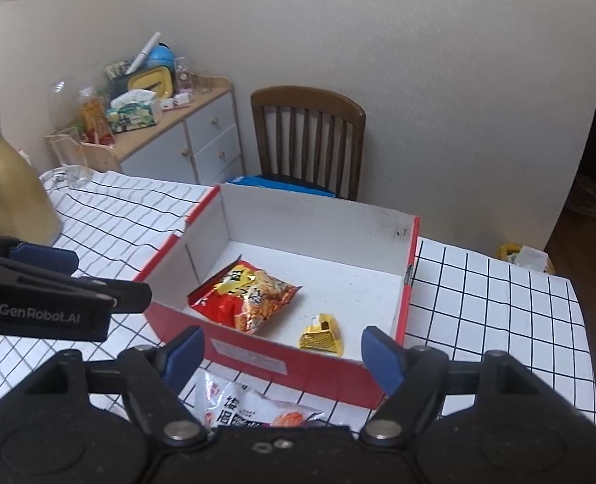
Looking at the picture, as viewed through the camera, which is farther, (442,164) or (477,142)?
(442,164)

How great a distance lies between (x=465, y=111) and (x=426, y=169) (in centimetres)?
26.0

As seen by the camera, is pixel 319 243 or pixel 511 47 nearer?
pixel 319 243

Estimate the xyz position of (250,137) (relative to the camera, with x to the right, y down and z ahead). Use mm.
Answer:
(-186, -414, 1299)

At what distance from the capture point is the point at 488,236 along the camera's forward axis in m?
1.18

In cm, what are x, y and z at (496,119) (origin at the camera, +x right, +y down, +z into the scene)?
(63.6, -39.2, 90.9)

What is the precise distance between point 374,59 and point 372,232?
2.535 ft

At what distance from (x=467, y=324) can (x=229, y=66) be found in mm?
1145

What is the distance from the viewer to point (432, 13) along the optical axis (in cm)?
78.1

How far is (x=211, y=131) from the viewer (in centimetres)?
112.3

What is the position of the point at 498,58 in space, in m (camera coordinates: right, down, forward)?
(0.602, -0.551, 0.784)

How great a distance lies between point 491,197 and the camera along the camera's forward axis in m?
1.08

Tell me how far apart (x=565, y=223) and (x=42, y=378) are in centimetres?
244.0

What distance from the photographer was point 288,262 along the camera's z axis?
1.633 ft

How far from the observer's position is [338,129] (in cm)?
109.7

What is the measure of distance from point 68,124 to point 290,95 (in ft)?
2.37

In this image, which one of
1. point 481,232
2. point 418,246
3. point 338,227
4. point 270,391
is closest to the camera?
point 270,391

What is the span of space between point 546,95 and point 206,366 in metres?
1.15

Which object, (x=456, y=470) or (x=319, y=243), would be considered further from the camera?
(x=319, y=243)

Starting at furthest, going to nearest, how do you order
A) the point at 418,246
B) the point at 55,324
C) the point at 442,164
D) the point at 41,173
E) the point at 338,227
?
the point at 442,164 → the point at 41,173 → the point at 418,246 → the point at 338,227 → the point at 55,324

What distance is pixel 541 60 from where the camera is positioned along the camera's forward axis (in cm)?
72.2

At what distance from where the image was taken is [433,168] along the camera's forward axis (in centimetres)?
111.1

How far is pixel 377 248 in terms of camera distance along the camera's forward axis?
45.0cm
